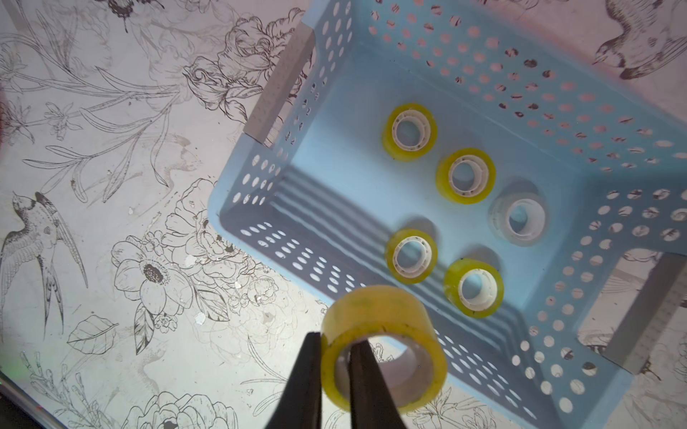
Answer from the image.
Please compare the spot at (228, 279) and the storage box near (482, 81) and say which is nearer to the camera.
storage box near (482, 81)
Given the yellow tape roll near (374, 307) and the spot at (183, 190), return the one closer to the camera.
yellow tape roll near (374, 307)
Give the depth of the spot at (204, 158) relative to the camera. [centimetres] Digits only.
24.9
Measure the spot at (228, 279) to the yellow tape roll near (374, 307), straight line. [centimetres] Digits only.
20.8
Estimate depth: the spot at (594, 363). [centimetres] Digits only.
17.2
